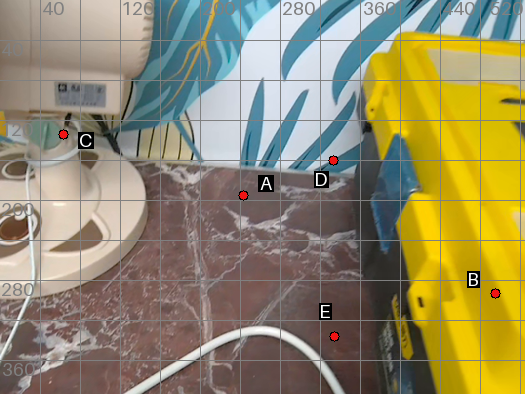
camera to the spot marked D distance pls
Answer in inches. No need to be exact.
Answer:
23 in
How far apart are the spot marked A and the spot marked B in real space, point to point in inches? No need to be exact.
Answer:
14 in
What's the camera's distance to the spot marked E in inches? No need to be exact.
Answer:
15 in
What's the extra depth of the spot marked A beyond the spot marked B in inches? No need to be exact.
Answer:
13 in
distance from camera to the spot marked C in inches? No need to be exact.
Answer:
16 in
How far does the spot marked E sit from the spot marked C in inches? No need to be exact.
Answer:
12 in
